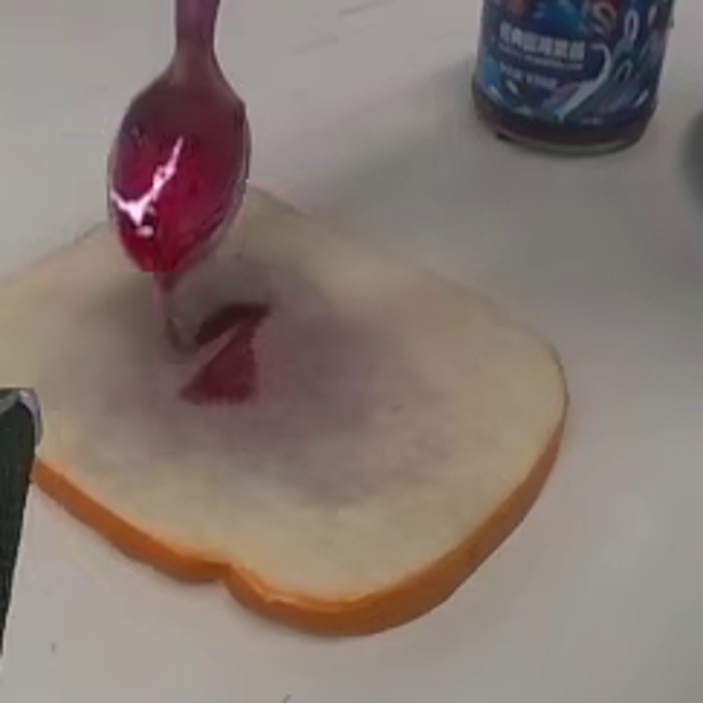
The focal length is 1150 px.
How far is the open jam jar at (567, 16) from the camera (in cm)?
33.6
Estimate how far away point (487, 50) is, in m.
0.349
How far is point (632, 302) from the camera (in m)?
0.296
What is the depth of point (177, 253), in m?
0.226
